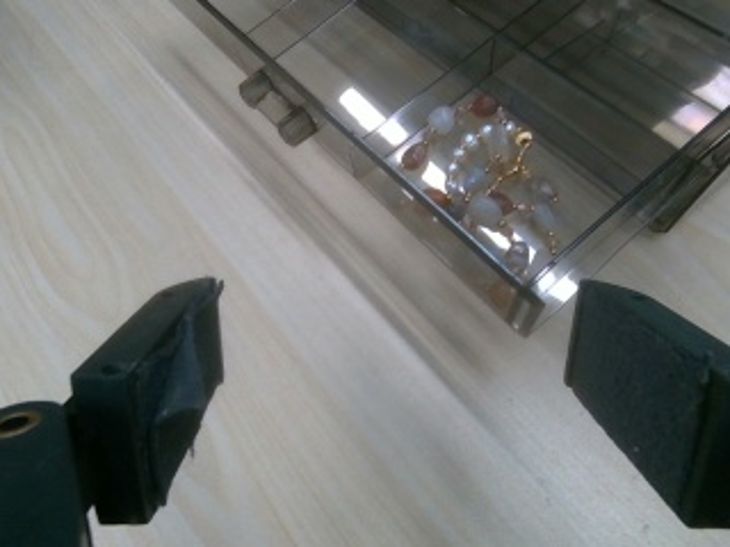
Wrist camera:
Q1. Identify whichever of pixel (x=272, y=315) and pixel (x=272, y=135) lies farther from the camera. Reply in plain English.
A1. Farther: pixel (x=272, y=135)

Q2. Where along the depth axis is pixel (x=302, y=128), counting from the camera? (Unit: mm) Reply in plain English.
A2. Pixel (x=302, y=128) sits about 169 millimeters away.

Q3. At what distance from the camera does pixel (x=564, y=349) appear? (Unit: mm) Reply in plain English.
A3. 174 millimeters.

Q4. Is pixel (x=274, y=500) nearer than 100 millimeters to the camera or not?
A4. No.

